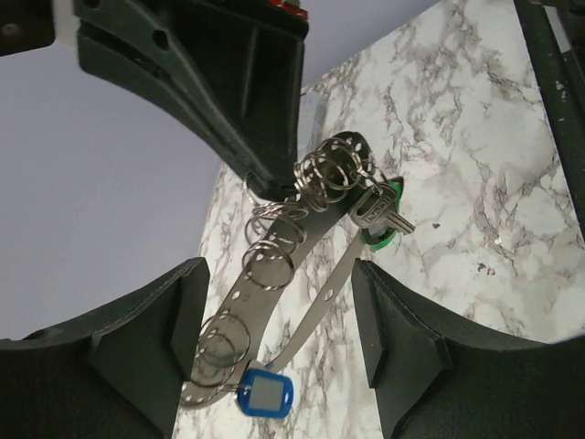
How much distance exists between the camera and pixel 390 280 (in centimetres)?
11.6

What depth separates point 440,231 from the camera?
44.2 centimetres

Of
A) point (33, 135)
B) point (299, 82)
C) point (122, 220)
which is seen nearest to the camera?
point (299, 82)

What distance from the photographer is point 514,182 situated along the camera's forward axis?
406 millimetres

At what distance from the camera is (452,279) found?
1.329 feet

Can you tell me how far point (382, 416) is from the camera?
0.345 feet

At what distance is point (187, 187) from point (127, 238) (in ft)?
0.669

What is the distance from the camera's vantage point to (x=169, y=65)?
0.154 m

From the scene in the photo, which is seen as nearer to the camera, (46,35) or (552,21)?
(46,35)

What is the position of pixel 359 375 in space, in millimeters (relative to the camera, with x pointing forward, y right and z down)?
(431, 77, 183)

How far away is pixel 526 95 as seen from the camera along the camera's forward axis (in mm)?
443

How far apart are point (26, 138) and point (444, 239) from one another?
718 mm

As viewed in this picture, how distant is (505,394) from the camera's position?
0.164ft

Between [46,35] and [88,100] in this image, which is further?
[88,100]

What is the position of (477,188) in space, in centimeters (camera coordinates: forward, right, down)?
(43.3, 22.2, -4.3)

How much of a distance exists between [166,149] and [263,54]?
76.0cm

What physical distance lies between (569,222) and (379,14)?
0.540 metres
